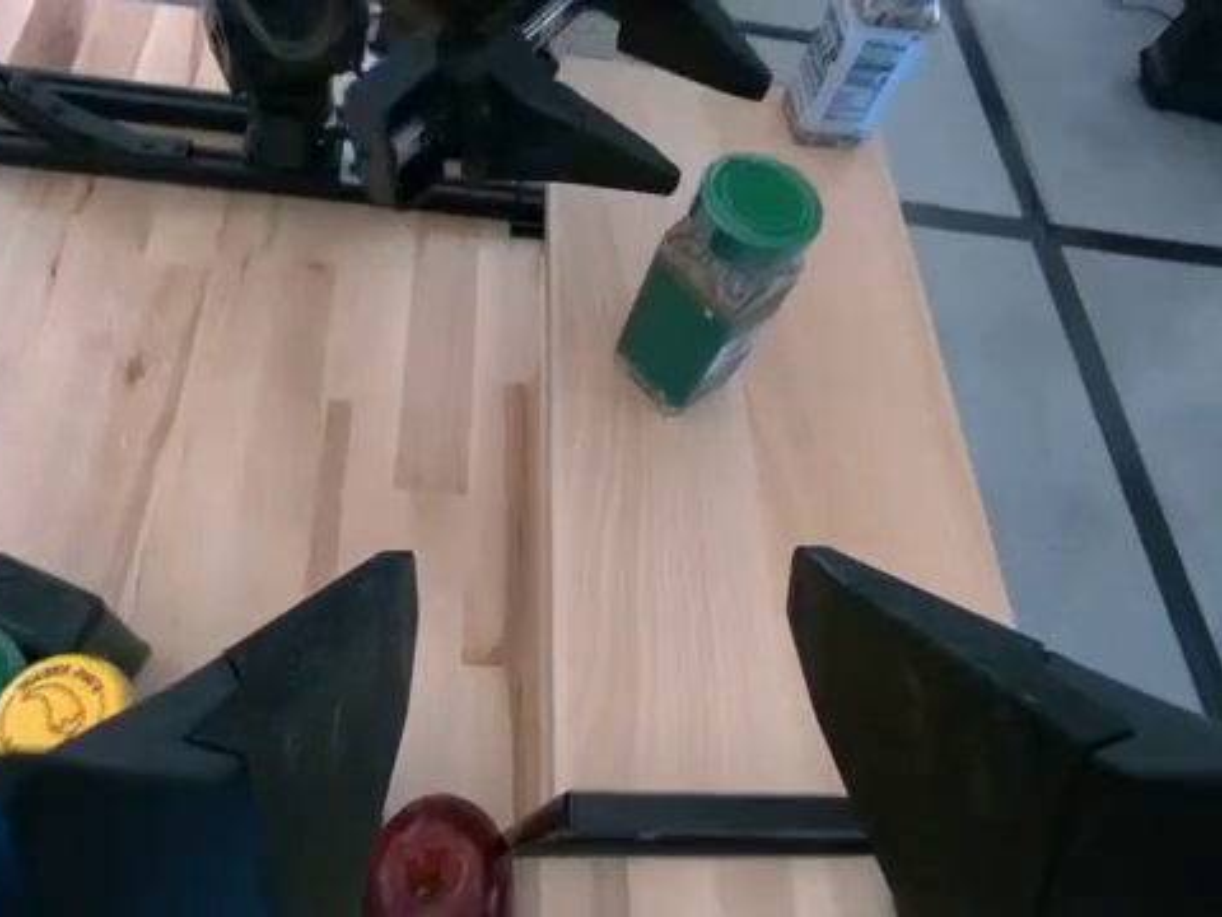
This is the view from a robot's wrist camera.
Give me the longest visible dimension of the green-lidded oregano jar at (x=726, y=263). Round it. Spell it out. Eleven centimetres
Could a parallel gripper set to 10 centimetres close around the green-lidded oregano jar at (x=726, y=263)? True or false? True
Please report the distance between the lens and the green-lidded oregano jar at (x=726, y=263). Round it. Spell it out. Twenty-nine centimetres
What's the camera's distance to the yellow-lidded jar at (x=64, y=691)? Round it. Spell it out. Thirty-one centimetres
